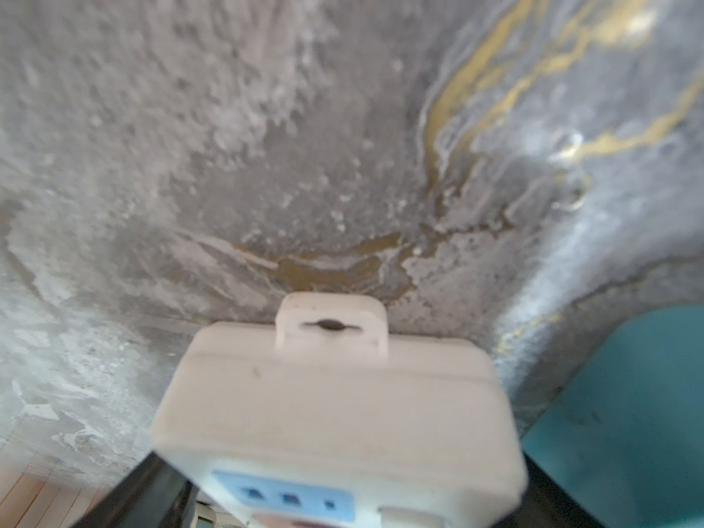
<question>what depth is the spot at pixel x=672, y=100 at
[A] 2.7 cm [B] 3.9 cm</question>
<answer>B</answer>
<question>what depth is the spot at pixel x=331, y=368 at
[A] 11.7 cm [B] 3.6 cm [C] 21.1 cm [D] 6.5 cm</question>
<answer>D</answer>
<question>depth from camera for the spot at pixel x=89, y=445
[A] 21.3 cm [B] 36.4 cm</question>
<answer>A</answer>
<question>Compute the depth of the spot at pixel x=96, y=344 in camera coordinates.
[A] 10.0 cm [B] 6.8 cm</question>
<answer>A</answer>
